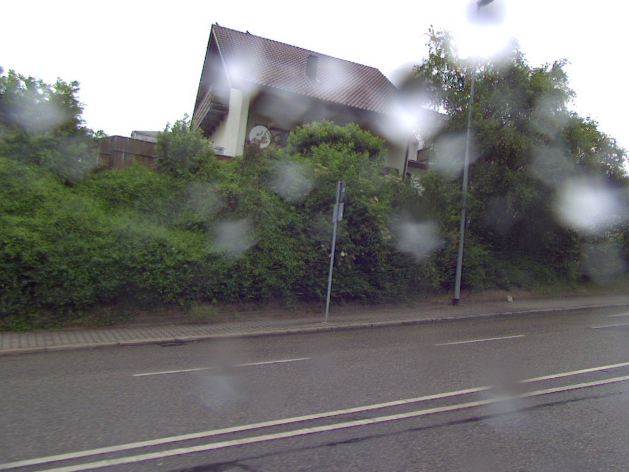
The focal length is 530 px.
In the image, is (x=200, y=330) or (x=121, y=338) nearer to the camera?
(x=121, y=338)

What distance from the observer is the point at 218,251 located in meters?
13.7

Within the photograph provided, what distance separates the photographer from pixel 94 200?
13.6 meters

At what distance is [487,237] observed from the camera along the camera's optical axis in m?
22.1

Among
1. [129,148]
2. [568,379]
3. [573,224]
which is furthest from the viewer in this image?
[573,224]

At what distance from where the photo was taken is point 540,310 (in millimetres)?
17514

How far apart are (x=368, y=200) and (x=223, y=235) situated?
420cm

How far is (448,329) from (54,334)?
27.7 feet

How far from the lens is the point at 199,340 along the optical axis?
35.5 ft

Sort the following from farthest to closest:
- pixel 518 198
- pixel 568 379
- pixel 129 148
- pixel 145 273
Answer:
pixel 518 198 > pixel 129 148 > pixel 145 273 > pixel 568 379

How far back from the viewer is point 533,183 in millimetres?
18480

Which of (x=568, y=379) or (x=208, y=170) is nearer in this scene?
(x=568, y=379)

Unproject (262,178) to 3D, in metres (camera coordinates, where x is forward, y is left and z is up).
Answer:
(16.49, 1.59, 1.70)

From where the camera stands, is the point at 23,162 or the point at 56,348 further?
the point at 23,162

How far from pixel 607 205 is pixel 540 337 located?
18412mm

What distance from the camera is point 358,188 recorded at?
619 inches

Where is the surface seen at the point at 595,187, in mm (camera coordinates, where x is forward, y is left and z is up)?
(23872, -12806, 2114)

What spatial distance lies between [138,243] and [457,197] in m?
10.6

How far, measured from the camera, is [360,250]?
627 inches

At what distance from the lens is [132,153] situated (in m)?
16.7

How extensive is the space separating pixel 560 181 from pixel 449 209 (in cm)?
459

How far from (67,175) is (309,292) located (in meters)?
7.20

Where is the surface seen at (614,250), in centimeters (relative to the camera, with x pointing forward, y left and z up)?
(2421, -1396, -64)
